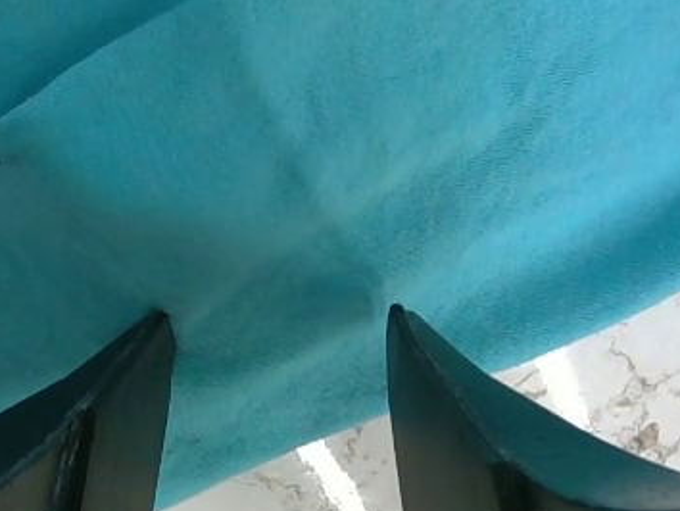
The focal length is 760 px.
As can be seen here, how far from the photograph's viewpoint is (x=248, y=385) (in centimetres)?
16.0

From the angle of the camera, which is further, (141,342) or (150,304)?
(150,304)

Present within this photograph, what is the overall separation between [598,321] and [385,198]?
6.3 centimetres

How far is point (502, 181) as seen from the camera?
147mm

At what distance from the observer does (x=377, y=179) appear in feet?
0.462

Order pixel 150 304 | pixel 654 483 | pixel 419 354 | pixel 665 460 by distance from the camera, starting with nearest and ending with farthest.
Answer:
1. pixel 654 483
2. pixel 419 354
3. pixel 150 304
4. pixel 665 460

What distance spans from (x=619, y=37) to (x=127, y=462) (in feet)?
0.360

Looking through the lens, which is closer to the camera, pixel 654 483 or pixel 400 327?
pixel 654 483

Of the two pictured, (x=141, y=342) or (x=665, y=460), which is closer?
(x=141, y=342)

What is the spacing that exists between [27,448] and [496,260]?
107mm

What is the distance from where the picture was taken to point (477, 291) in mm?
165

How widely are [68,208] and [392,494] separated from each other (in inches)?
4.51

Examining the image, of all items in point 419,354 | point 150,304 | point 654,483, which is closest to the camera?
point 654,483

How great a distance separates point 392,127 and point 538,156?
3.0cm

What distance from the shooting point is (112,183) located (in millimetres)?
126

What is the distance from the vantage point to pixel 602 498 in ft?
0.207

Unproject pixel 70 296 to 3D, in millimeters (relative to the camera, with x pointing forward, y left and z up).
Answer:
(140, 51, -8)

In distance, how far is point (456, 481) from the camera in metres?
0.091

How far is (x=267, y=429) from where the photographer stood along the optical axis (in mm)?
169

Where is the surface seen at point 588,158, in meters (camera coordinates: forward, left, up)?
(0.150, -0.048, 0.019)

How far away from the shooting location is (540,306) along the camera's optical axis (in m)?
0.169

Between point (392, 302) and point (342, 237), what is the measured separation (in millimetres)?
21

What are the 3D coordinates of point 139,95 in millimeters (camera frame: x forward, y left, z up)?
(120, 33, 26)
